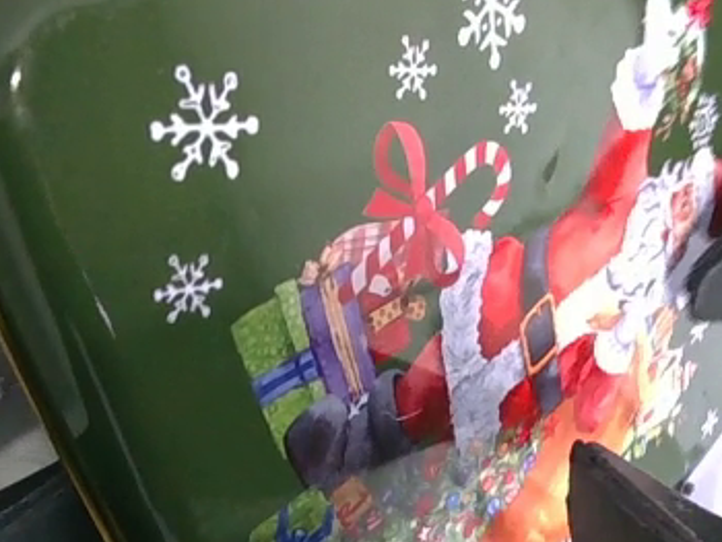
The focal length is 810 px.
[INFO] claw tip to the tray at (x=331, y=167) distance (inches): 2.4
